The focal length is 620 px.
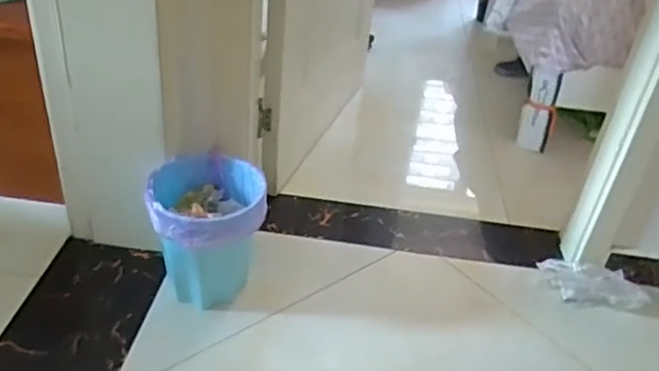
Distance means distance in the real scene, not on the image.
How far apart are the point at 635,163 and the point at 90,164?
1.105 metres

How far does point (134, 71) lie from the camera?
3.689 ft

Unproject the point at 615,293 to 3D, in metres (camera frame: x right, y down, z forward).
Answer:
(0.600, 0.227, 1.303)

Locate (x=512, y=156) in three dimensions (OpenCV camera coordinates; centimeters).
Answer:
(52.7, -8.3, 178.8)

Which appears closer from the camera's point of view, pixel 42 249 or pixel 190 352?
pixel 190 352

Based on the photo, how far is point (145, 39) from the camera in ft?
3.571

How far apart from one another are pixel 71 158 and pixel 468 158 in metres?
1.402

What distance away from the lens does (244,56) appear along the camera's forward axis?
120.6 cm

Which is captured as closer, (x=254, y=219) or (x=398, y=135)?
(x=254, y=219)

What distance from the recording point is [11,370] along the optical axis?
1072 mm

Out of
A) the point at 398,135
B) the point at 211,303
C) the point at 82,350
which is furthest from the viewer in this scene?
the point at 398,135

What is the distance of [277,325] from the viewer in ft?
3.887

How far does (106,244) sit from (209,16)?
1.851ft

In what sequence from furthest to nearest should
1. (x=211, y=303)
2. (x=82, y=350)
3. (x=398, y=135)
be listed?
(x=398, y=135)
(x=211, y=303)
(x=82, y=350)

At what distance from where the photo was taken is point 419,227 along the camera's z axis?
4.943 ft

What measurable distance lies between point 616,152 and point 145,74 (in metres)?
0.956

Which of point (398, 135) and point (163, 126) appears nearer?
point (163, 126)

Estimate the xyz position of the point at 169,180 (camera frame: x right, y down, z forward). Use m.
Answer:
(-0.314, -0.010, 1.217)

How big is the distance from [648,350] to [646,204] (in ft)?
0.983

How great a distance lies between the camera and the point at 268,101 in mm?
1407

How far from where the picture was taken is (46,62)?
113.2cm

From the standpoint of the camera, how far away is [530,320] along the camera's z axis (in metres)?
1.348

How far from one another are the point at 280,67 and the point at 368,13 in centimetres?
56.8
